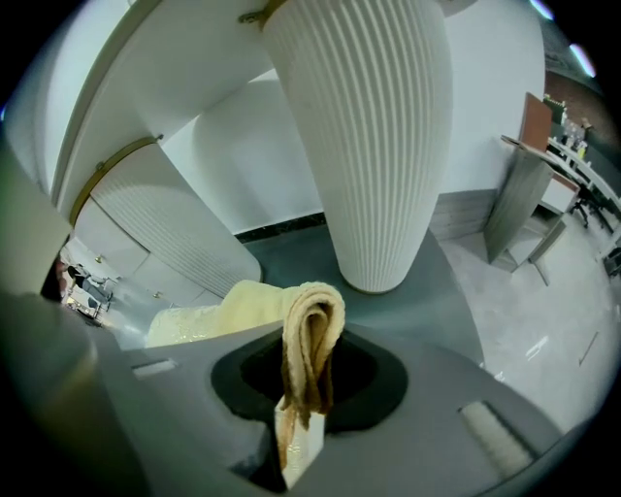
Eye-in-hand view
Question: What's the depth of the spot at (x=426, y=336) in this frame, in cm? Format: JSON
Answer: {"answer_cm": 36.2}

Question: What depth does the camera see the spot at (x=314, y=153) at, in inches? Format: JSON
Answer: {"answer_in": 8.7}

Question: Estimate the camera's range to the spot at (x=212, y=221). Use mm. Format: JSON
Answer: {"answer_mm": 487}

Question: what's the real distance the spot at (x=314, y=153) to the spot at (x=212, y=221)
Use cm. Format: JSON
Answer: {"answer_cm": 46.5}

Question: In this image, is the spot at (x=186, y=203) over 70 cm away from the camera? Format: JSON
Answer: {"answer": false}

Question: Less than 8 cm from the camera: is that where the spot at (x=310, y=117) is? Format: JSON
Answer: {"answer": false}

